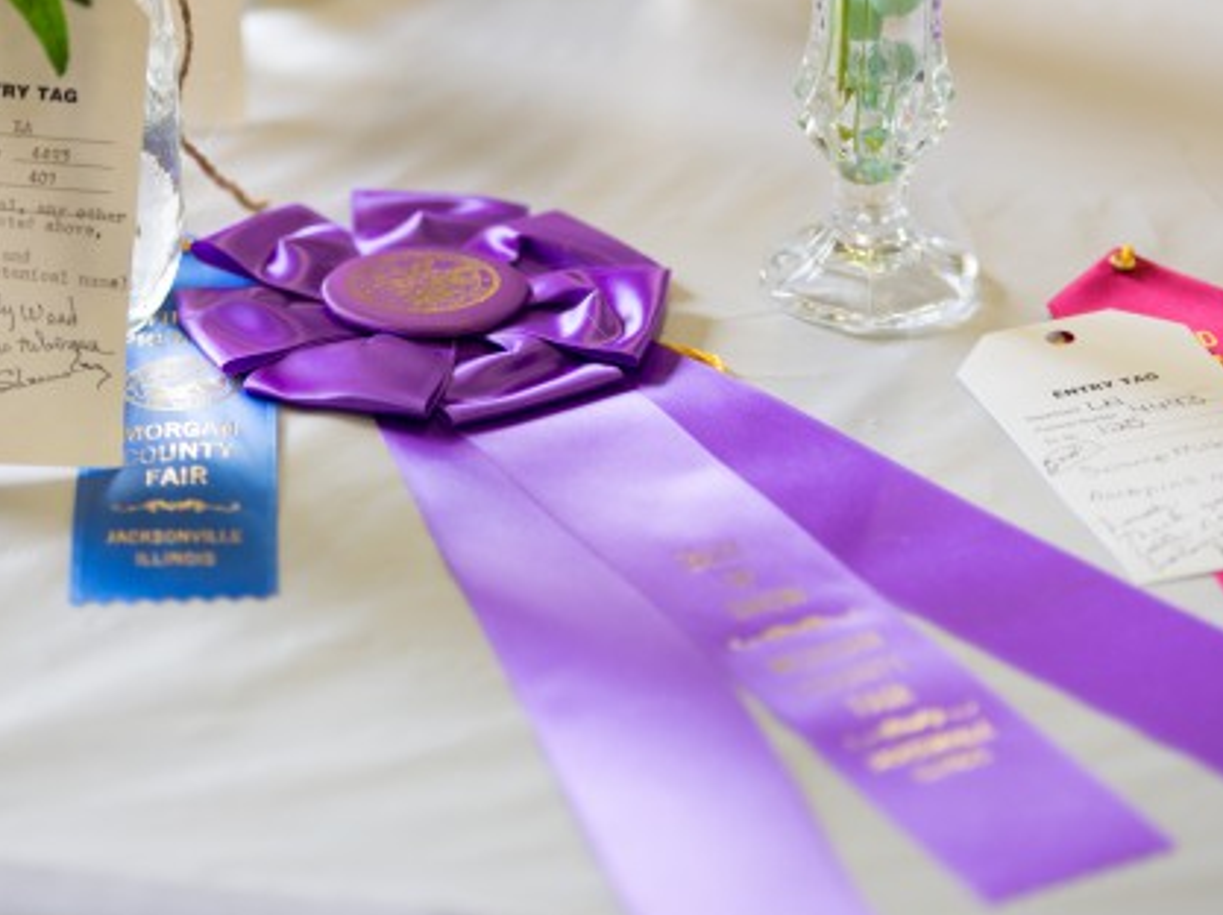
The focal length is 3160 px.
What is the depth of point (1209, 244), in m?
0.819
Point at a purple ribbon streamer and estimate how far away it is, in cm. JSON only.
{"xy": [1030, 599], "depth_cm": 66.3}
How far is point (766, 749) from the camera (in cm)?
62.0
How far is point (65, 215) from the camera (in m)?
0.696
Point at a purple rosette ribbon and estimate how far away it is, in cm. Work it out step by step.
Position in the image: (426, 309)
Opposite edges: (180, 303), (661, 309)
Size in the image = √((661 − 180)² + (309 − 303)²) = 481 px
Physical size ≈ 11.5 cm
Depth = focal length × physical size / size in the image = 3160 × 11.5 / 481 = 75.6 cm
